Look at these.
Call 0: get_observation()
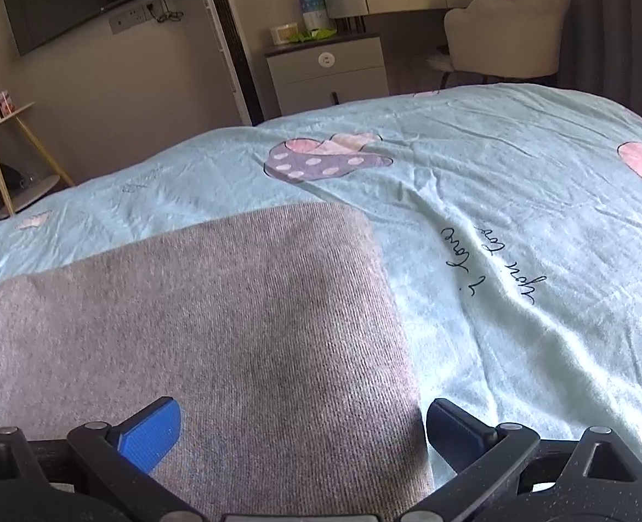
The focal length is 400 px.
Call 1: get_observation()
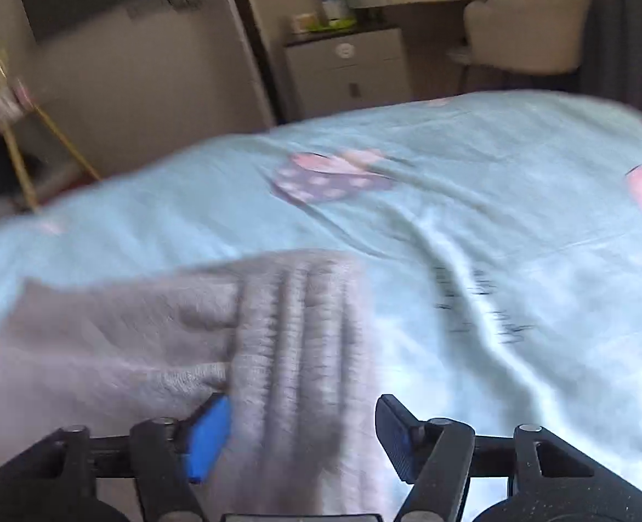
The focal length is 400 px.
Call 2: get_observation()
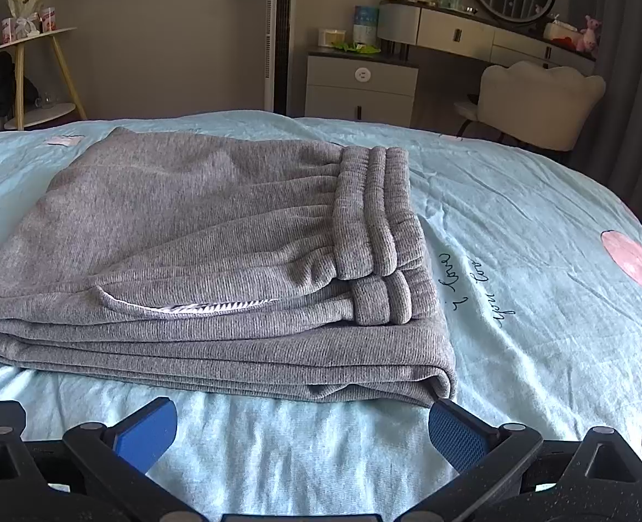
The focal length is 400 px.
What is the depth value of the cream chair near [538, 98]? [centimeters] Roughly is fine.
Around 118 cm.
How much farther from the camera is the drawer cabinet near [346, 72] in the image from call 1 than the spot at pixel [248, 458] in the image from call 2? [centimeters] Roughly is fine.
117 cm.
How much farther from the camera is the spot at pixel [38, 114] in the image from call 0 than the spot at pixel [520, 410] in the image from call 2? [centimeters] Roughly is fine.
144 cm.
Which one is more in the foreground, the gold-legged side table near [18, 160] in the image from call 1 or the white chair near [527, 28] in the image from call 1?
The white chair.
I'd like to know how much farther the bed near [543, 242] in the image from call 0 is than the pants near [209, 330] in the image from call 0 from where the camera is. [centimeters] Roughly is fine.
Around 5 cm.
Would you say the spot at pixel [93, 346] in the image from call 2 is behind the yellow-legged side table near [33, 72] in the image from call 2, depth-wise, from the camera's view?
Nope.
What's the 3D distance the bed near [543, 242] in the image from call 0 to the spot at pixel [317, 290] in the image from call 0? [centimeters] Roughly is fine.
Around 17 cm.
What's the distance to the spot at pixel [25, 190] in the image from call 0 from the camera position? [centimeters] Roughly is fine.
Around 172 cm.
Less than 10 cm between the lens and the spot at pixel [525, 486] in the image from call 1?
Yep.
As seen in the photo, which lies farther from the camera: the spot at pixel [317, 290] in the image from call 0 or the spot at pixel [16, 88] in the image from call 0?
The spot at pixel [16, 88] in the image from call 0.
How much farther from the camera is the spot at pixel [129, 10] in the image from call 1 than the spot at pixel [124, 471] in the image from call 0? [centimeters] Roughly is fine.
145 cm.
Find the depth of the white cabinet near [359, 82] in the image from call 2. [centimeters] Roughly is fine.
Around 141 cm.
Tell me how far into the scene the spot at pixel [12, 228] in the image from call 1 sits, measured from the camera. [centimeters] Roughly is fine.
Around 58 cm.
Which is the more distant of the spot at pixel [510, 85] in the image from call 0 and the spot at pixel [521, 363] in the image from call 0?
The spot at pixel [510, 85] in the image from call 0.
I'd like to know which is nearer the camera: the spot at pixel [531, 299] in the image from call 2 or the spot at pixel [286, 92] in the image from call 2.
The spot at pixel [531, 299] in the image from call 2.
